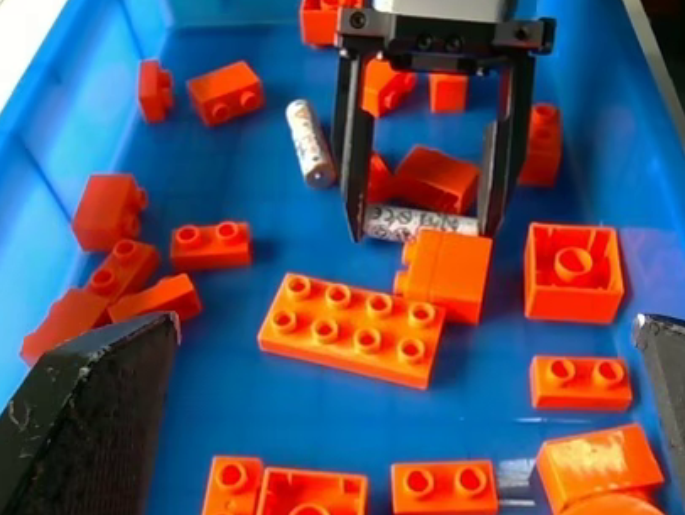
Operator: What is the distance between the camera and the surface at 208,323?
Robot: about 0.231 meters
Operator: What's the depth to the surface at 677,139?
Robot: about 0.208 meters
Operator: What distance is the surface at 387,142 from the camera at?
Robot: about 0.289 meters
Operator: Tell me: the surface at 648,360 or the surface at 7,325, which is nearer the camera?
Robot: the surface at 648,360
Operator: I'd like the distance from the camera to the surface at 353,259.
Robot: about 0.245 meters
